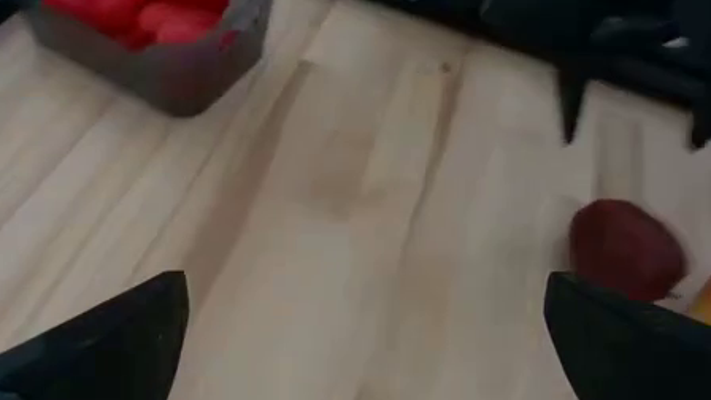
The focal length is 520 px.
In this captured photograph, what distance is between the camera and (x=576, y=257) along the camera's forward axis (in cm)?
37.6

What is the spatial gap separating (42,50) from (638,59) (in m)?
0.561

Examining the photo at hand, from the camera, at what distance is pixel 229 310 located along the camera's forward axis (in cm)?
32.3

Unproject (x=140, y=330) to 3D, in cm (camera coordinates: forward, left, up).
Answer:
(8.2, 3.6, -2.2)

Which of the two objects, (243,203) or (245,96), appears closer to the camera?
(243,203)

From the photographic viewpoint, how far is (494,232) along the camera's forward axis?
1.308ft

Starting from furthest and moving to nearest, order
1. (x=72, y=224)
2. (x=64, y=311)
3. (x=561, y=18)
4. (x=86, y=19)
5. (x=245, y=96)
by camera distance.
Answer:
(x=245, y=96) > (x=86, y=19) > (x=72, y=224) > (x=64, y=311) > (x=561, y=18)

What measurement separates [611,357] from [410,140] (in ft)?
1.171

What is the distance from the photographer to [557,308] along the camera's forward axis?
4.16 inches

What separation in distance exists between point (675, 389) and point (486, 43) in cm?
50.1

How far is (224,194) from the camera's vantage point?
0.372m

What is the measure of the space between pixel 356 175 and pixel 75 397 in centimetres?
34.5

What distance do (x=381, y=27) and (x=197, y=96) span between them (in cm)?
21.2

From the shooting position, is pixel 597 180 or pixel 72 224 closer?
pixel 72 224

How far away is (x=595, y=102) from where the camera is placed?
1.678 feet

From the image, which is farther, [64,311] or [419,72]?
[419,72]

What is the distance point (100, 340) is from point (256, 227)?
0.292 m

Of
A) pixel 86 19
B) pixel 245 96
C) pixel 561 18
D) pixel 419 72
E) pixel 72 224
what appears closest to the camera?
pixel 561 18

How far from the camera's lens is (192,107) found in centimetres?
39.8

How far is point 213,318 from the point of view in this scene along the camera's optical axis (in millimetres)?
319

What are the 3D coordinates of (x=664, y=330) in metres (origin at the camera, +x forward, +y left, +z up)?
(0.079, -0.046, -0.020)

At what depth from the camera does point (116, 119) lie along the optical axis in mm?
391

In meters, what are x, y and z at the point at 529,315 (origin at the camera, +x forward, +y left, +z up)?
(0.364, -0.121, -0.080)
